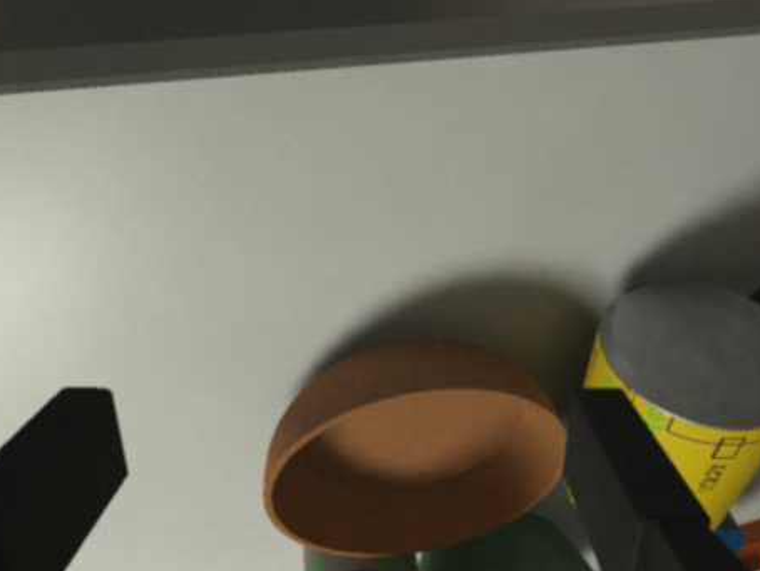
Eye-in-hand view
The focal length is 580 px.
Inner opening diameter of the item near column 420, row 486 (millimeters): 131
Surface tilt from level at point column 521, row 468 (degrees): 77
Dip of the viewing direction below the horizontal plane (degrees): 48
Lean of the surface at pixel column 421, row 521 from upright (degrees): 9
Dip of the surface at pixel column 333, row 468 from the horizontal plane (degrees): 0
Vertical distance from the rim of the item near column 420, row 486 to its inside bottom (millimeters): 31
